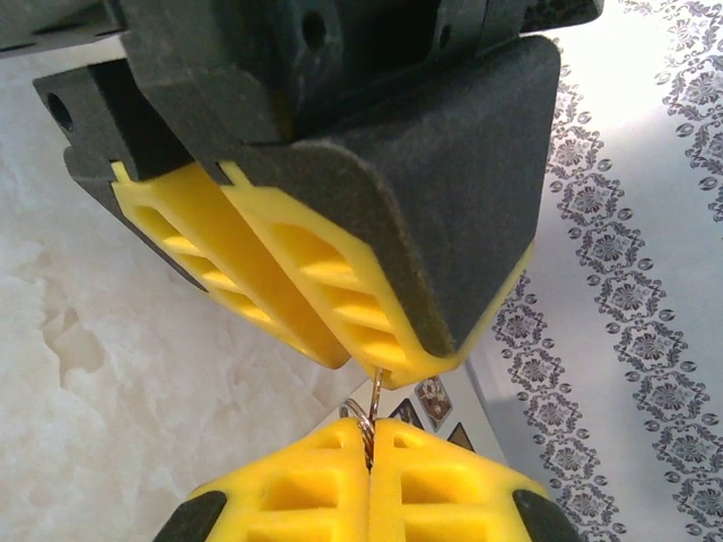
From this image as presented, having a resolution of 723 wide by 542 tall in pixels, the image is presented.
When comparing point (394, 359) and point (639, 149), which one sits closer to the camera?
point (394, 359)

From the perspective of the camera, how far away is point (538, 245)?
1.815ft

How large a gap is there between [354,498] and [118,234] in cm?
28.9

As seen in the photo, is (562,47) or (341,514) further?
(562,47)

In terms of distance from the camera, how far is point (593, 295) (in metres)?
0.53

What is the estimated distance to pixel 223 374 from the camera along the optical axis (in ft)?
1.05

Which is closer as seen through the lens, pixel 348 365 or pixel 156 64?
pixel 156 64

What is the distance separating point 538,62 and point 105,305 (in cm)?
28.4

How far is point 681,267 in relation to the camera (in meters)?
0.47

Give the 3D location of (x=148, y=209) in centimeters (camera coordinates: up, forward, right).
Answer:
(1.1, 7.6, -3.7)

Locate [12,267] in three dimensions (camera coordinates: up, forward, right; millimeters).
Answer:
(5, 244, -194)

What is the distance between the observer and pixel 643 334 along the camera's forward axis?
1.641ft

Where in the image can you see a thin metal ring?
(364, 426)

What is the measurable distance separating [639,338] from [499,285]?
0.53 meters

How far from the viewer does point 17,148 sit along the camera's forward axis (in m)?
0.27

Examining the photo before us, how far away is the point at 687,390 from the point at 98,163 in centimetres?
59.1

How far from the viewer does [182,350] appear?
11.92 inches

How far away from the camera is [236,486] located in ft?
0.22
